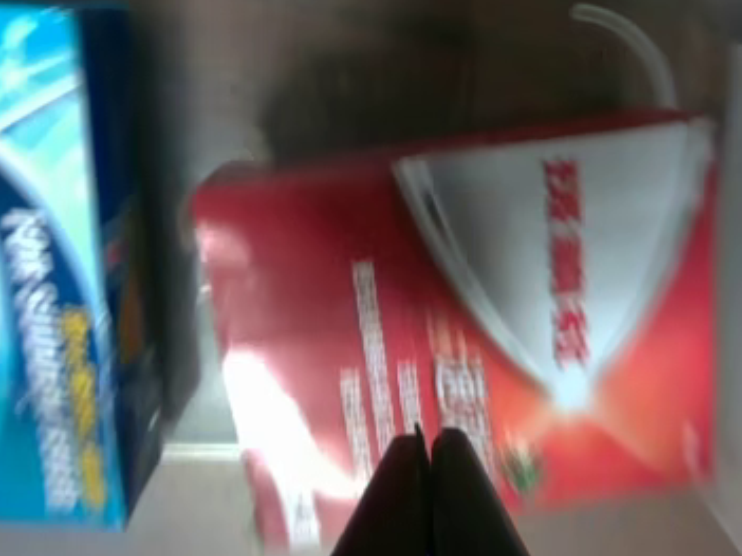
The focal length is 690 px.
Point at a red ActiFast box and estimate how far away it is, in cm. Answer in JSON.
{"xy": [464, 286], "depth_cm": 11.5}
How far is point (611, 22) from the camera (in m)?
0.140
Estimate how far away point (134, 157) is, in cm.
13.5
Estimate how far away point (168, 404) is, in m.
0.162
